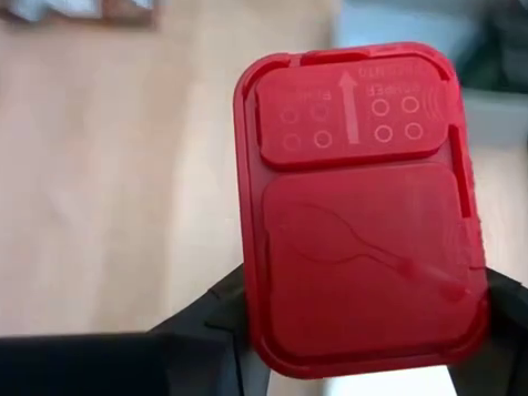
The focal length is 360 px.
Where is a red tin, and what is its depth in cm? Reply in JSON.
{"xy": [361, 207], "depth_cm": 7.1}
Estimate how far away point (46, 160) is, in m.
0.273
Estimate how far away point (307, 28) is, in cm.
32.5
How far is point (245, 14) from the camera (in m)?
0.321
